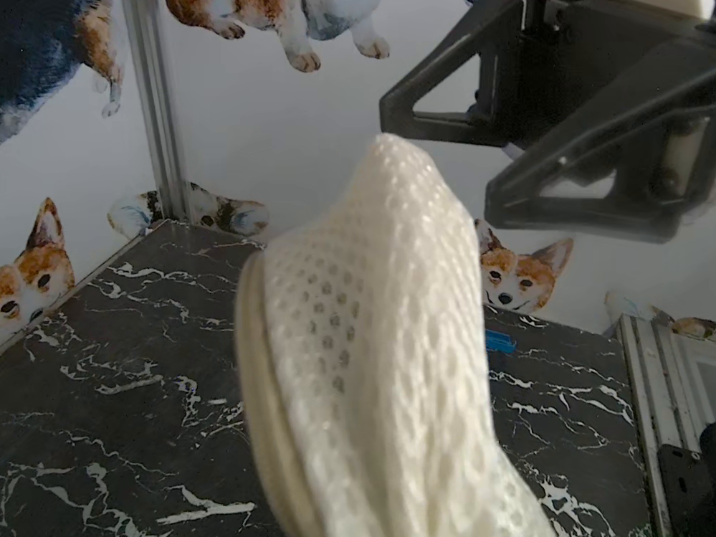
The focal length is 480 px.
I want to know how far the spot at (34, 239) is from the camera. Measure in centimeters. Around 63.3 centimeters.
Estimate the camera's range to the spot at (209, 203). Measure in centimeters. The spot at (209, 203) sits about 83.8 centimeters away.
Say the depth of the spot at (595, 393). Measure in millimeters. 579 millimeters, roughly.
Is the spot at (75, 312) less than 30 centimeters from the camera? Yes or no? No
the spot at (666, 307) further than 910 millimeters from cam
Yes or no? No
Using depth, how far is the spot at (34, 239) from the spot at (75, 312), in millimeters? Roughly 95 millimeters in a straight line.
